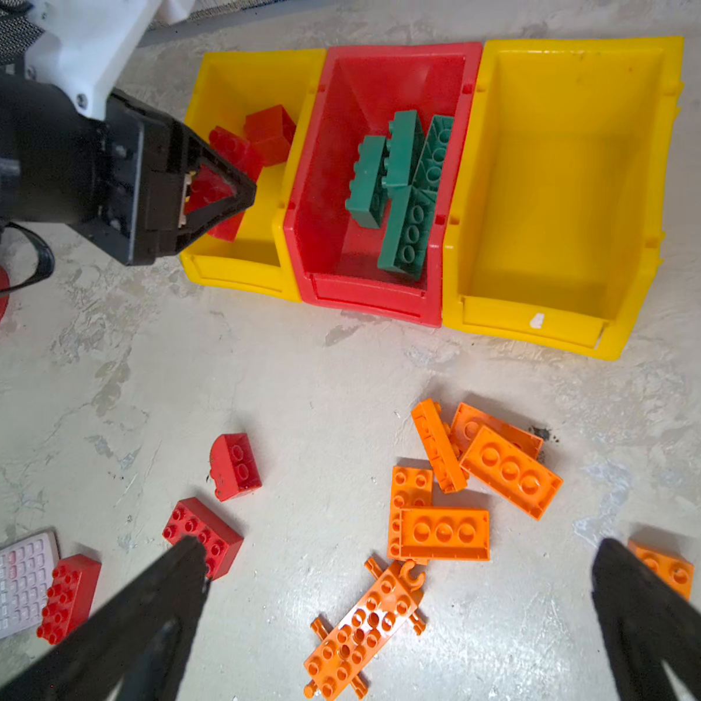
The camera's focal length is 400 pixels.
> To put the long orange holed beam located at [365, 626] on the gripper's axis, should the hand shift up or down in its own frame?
down
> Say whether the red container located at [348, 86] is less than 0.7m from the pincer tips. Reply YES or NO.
YES
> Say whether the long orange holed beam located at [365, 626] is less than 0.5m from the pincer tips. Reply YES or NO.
YES
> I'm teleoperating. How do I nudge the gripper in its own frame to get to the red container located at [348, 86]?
0.036m to the left, 0.119m up, 0.312m forward
